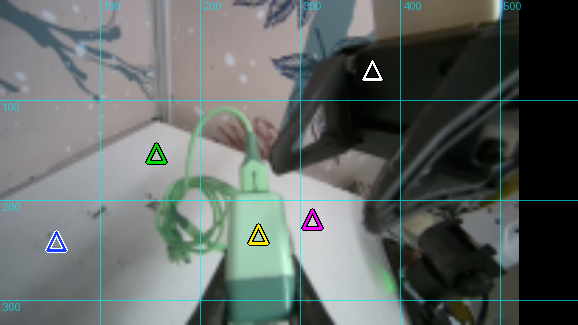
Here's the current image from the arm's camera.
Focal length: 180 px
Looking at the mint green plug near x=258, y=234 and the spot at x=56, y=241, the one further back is the spot at x=56, y=241.
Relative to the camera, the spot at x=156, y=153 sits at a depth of 0.489 m.
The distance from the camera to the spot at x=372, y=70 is 0.110 m.
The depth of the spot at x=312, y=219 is 0.441 m.
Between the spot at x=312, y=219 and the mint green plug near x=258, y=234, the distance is 0.404 m.
